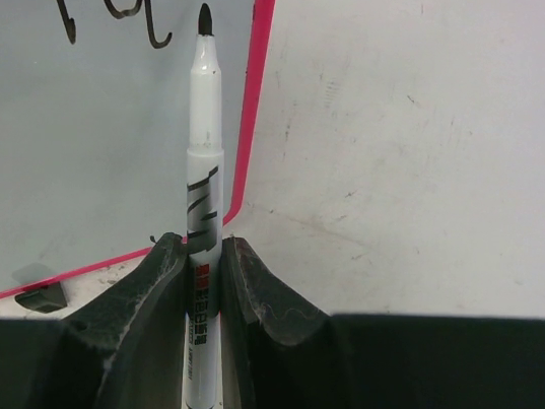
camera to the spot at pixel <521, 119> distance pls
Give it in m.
0.320 m
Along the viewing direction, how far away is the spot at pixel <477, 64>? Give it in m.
0.311 m
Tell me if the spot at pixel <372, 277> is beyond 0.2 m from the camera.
yes
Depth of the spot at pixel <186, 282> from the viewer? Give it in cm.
12.5 cm
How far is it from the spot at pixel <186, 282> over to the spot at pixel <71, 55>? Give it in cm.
6.8 cm
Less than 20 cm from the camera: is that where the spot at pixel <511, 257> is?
no
